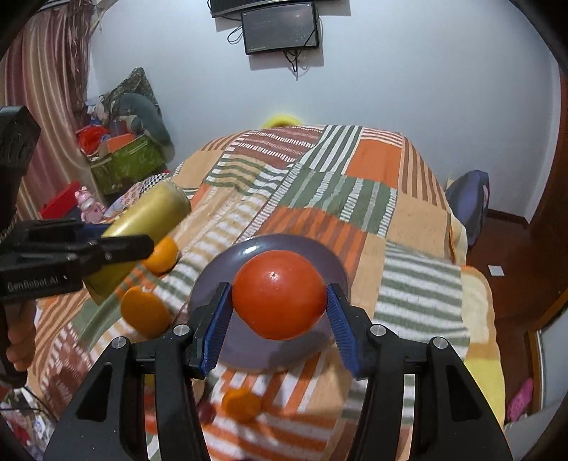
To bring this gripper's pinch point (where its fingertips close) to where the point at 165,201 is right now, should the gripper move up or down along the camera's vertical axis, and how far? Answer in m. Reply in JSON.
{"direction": "up", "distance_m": 0.062}

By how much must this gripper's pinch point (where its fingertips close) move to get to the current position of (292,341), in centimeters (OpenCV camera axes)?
(1.4, 7.1, 7.5)

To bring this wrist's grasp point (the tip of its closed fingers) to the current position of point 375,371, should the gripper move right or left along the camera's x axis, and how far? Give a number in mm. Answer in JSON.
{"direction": "right", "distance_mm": 29}

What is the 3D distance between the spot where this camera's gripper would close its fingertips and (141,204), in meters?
0.123

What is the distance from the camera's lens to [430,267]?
248 millimetres

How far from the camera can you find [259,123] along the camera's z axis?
121.7 centimetres

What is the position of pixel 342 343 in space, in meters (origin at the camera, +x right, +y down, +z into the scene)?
(0.026, 0.043, 0.077)

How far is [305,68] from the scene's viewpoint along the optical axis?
925 mm

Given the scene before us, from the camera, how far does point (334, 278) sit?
243 millimetres

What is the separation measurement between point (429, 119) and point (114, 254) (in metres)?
1.408

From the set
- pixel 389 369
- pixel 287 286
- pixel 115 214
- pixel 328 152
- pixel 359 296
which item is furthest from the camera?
pixel 115 214

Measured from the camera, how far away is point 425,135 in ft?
3.172

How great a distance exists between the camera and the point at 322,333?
198mm

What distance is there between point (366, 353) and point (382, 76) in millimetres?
1280

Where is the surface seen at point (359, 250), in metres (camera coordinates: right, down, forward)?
(0.117, 0.021, 0.300)

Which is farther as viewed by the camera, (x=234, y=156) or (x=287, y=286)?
(x=234, y=156)

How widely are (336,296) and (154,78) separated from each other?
1753 millimetres

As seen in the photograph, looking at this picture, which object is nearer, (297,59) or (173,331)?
(173,331)

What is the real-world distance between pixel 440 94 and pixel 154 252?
4.682 feet

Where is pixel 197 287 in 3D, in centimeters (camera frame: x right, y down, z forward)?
(-10.5, 6.9, 26.8)

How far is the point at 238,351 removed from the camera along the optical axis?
0.201 meters

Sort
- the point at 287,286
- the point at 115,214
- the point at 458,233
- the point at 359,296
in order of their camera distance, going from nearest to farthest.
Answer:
the point at 287,286, the point at 359,296, the point at 458,233, the point at 115,214

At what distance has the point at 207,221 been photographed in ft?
1.292

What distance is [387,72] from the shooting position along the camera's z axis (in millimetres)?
808

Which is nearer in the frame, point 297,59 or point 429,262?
point 429,262

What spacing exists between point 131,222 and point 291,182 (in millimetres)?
332

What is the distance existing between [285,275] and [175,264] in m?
0.283
